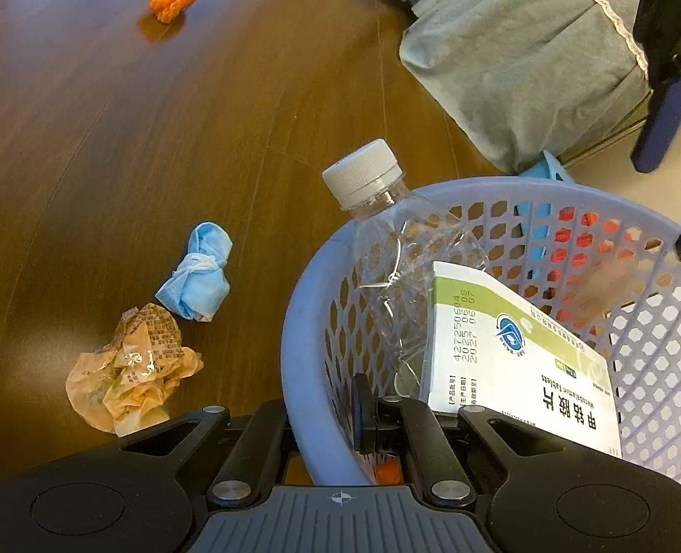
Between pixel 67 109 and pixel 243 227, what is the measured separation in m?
0.178

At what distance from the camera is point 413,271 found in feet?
0.458

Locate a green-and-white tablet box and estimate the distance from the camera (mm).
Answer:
[515, 356], 132 mm

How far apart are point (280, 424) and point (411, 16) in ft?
3.081

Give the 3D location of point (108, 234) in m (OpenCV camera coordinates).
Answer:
(-0.148, -0.030, 0.207)

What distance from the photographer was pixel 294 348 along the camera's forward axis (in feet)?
0.344

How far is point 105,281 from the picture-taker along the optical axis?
19.7cm

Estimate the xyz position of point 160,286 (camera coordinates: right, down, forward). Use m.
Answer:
(-0.113, 0.005, 0.217)

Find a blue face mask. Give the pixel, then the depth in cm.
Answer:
(196, 272), 21.1 cm

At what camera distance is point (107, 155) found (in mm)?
222

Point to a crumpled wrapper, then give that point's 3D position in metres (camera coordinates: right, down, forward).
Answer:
[132,372], at (-0.113, 0.050, 0.175)

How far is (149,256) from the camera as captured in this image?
0.219m

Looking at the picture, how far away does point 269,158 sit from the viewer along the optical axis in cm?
30.8

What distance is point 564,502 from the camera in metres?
0.046

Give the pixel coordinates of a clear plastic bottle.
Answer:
(391, 246)

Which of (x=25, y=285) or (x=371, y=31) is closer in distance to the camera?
(x=25, y=285)

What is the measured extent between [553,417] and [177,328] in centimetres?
20.3

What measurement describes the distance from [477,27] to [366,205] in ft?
1.829

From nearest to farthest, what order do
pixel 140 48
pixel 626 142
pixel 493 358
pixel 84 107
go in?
pixel 493 358, pixel 84 107, pixel 140 48, pixel 626 142

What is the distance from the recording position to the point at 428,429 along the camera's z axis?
0.258 ft
